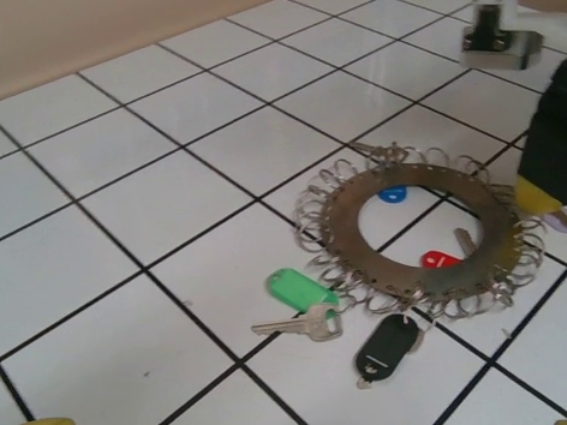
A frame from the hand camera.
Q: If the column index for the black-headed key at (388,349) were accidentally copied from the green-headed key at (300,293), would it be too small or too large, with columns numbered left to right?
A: too small
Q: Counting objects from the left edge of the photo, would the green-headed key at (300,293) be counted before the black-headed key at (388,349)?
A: yes
